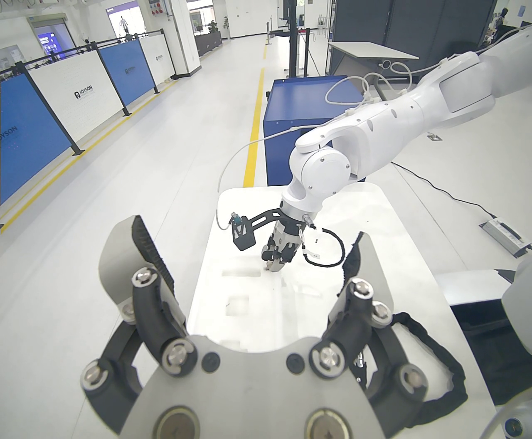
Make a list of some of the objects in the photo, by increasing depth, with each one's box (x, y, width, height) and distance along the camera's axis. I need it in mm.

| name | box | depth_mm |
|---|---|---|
| white folding table | [187, 183, 308, 256] | 448 |
| blue metal cabinet | [263, 76, 99, 110] | 822 |
| white folding table | [328, 42, 91, 58] | 1779 |
| white partition panel | [30, 52, 92, 89] | 2628 |
| dark gray partition screen | [330, 0, 61, 72] | 2796 |
| blue partition panel | [100, 40, 55, 65] | 3467 |
| wall display screen | [106, 1, 40, 36] | 4163 |
| white partition panel | [140, 35, 35, 49] | 4264 |

